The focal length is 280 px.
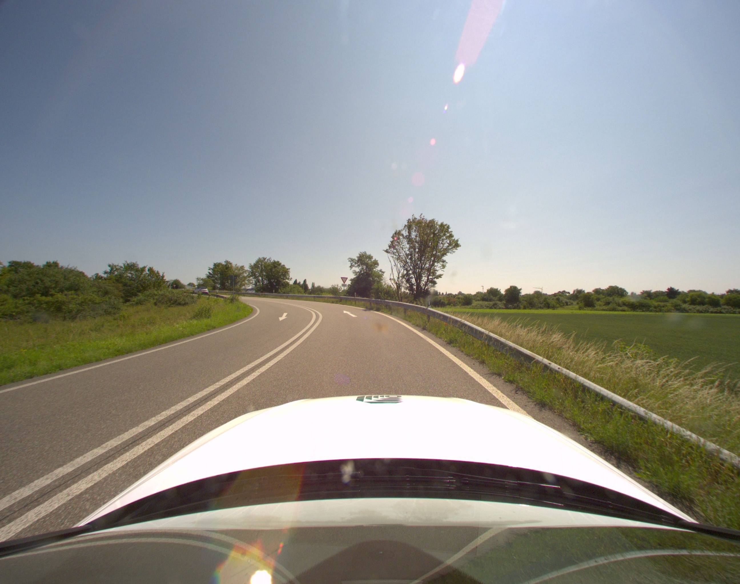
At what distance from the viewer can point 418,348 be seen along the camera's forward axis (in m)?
7.21

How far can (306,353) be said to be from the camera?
6834 millimetres

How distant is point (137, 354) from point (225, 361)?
3336mm

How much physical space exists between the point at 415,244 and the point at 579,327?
22.6 meters

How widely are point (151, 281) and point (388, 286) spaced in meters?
40.4

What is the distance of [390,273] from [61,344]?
2534 centimetres

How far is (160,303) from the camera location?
3103 cm

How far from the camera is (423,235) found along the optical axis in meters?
23.8

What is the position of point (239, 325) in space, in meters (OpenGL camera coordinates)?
(-6.39, -1.64, -13.10)

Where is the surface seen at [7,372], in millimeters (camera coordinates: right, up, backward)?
(-7073, -1566, -5332)

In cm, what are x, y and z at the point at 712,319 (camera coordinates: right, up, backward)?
(5034, -424, -4135)

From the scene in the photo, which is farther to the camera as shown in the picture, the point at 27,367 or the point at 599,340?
the point at 599,340

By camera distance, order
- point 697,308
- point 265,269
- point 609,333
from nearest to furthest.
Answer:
1. point 609,333
2. point 265,269
3. point 697,308

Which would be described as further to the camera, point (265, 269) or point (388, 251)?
point (265, 269)

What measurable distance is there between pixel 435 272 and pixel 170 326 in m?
19.1

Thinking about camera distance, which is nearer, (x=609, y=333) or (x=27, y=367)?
(x=27, y=367)

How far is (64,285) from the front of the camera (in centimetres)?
2233

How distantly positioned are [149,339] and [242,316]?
28.0 ft

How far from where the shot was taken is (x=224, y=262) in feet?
224

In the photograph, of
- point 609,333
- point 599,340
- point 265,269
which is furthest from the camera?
point 265,269

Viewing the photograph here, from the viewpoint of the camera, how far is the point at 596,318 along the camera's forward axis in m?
45.4

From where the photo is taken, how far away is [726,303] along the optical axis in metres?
76.7

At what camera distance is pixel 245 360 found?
20.8 feet
